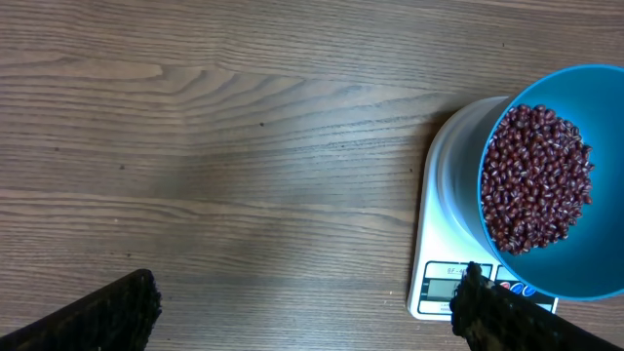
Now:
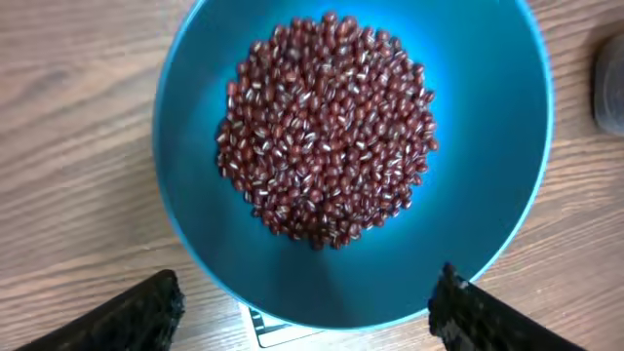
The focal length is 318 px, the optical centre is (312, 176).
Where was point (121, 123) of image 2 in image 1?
[379, 125]
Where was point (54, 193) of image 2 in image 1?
[324, 156]
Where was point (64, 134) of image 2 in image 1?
[345, 122]
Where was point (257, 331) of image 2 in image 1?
[421, 297]
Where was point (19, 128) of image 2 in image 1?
[323, 111]
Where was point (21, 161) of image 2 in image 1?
[316, 131]
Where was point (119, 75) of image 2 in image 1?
[388, 97]
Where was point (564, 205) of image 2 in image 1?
out of view
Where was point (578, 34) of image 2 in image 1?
out of view
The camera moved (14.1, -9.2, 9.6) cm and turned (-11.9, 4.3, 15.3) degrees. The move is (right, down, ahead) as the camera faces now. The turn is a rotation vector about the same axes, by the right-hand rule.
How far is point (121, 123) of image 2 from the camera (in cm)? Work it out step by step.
Match in image 1: (379, 125)
Lens distortion: small
Without the rotation = (379, 125) rotated by (11.9, -4.3, -15.3) degrees = (332, 42)
Shift in x = 332 - 121 = 211 px
Pixels from centre = 332 - 312 = 20 px
Depth = (focal length × move right - pixels from centre × move ahead) / shift = (318 × 14.1 - 20 × 9.6) / 211 = (4483.8 - 192) / 211 = 4291.8 / 211 = 20.3 cm
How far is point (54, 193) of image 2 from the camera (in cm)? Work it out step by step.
Match in image 1: (324, 156)
Lens distortion: small
Without the rotation = (324, 156) rotated by (11.9, -4.3, -15.3) degrees = (285, 89)
Shift in x = 285 - 54 = 231 px
Pixels from centre = 285 - 312 = -27 px
Depth = (focal length × move right - pixels from centre × move ahead) / shift = (318 × 14.1 - (-27) × 9.6) / 231 = (4483.8 - (-259.2)) / 231 = 4743 / 231 = 20.5 cm
